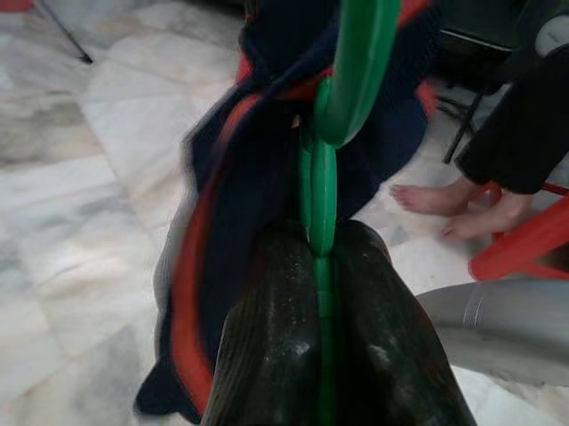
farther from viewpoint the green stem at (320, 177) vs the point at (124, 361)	The point at (124, 361).
